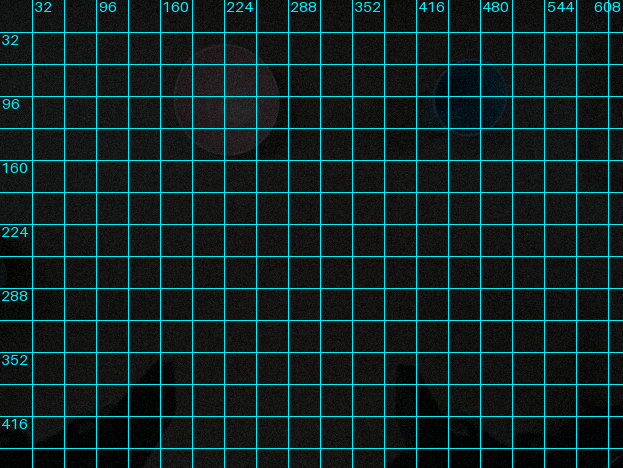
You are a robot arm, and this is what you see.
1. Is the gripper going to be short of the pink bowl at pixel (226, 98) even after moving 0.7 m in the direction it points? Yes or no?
no
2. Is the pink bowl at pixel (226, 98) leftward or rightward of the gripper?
left
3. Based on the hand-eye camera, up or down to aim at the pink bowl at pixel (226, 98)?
up
